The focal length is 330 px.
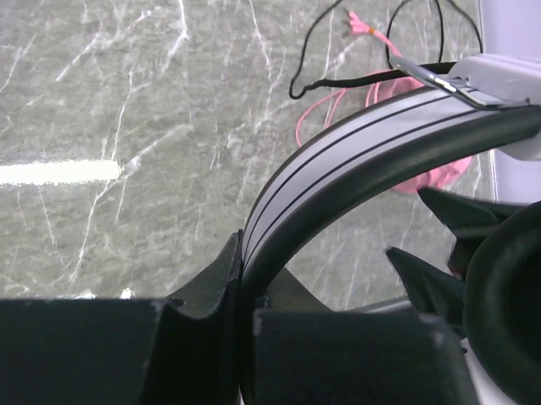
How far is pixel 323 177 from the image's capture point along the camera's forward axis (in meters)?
0.081

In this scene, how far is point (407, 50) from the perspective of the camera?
626 millimetres

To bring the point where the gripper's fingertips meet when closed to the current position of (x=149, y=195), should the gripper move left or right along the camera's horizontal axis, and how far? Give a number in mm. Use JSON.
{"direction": "left", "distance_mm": 154}

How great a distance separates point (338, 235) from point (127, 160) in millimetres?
344

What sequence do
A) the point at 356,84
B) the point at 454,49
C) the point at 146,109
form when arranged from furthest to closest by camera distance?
the point at 454,49
the point at 356,84
the point at 146,109

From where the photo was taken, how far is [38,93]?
1.285 feet

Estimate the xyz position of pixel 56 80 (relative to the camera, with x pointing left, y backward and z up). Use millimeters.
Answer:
(260, -399, 152)

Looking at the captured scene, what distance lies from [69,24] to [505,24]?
2.813 ft

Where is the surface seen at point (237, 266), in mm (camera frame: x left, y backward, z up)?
(10, -105, -19)

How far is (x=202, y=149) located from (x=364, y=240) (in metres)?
0.315

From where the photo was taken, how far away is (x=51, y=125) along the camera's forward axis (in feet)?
1.300

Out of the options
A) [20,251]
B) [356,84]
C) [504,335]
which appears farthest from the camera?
[356,84]

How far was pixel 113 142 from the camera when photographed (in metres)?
0.423

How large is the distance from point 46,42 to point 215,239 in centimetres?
32.1

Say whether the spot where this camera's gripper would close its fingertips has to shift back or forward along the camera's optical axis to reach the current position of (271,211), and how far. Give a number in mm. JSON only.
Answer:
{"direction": "back", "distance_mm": 57}

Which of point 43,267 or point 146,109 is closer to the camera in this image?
point 43,267

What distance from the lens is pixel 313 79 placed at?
0.542 m

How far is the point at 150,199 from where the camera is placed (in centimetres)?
43.9

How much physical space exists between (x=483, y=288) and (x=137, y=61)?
460mm

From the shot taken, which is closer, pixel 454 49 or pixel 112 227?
pixel 112 227

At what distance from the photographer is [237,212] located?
48.7 centimetres

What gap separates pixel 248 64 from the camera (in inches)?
19.64

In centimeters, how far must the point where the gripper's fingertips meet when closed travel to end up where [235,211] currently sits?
33.9

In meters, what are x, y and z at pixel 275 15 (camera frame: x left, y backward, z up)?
(-0.011, -0.518, 0.299)

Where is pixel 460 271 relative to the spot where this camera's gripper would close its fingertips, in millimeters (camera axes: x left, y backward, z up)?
(-197, -179, -49)

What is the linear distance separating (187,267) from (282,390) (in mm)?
449

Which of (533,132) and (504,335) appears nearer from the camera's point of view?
(533,132)
